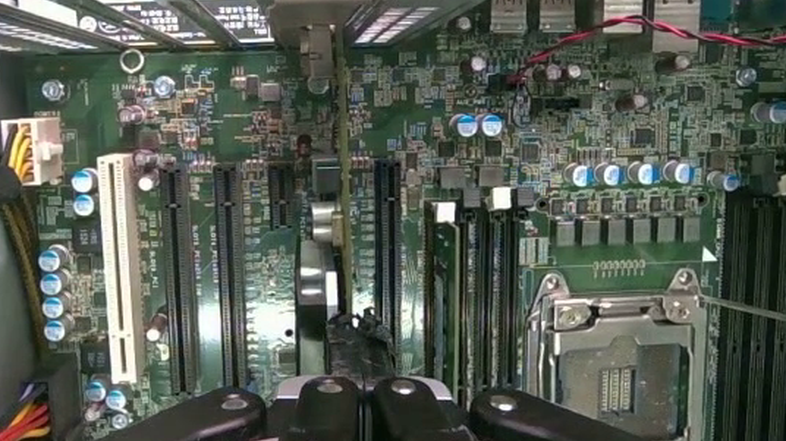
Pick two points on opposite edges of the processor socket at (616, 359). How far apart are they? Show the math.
True span: about 7.6 cm
Opposite edges: (526, 356), (703, 363)
Apparent span = sqrt((703 - 526)^2 + (363 - 356)^2) = 177 px
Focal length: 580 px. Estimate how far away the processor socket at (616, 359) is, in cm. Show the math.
Distance = focal length * true span / apparent span = 580 * 7.6 / 177 = 24.9 cm
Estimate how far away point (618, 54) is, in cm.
22.4
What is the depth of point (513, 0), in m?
0.204
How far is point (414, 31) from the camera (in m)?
0.184
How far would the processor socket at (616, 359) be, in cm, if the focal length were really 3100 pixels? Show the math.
Distance = focal length * true span / apparent span = 3100 * 7.6 / 177 = 133.1 cm
